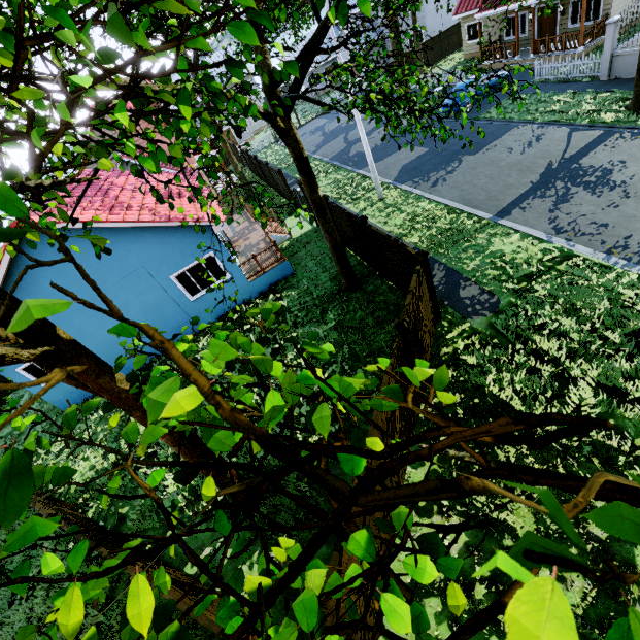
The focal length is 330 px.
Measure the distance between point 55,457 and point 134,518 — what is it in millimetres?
6157

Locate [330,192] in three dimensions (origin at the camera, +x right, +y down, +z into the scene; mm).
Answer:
(663, -8047, 20716)

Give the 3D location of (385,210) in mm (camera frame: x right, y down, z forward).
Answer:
(3274, -5413, 16293)

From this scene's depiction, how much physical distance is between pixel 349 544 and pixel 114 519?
11788 millimetres

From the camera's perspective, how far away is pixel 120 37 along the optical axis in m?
1.07

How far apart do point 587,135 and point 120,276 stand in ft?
66.3

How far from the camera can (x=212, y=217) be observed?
5.23 meters

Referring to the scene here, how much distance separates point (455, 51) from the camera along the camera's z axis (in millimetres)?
32911

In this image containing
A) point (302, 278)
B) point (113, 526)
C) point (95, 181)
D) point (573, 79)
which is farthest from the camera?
point (573, 79)

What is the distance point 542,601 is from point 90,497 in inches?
541

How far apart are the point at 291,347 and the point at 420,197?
10.2 meters

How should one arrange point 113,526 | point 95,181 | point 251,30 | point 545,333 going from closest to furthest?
point 251,30
point 545,333
point 113,526
point 95,181

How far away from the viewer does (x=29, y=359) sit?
4205 mm

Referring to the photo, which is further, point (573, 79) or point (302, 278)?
point (573, 79)

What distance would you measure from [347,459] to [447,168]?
63.3 feet

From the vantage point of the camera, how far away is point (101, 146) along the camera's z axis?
2.31 m

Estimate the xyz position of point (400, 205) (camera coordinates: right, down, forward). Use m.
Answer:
(3.96, -5.63, 16.18)

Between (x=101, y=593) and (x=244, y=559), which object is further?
(x=244, y=559)

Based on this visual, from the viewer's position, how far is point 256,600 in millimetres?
1016

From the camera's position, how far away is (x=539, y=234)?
11.2 m

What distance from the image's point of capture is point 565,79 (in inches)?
724

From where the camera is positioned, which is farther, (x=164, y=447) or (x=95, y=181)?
(x=95, y=181)

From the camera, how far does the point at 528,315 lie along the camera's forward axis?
9158 mm
